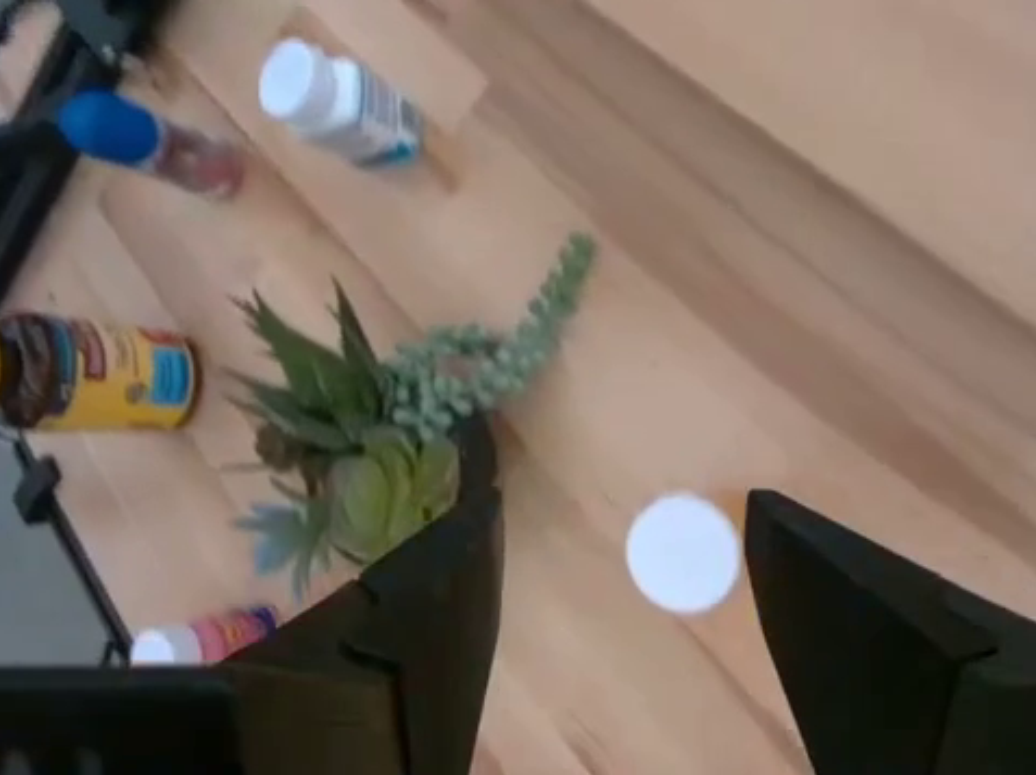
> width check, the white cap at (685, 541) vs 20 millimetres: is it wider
Yes.
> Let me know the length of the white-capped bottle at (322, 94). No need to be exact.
89 millimetres.
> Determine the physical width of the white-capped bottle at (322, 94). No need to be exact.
46 millimetres.
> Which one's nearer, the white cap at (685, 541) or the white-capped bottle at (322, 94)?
The white cap.
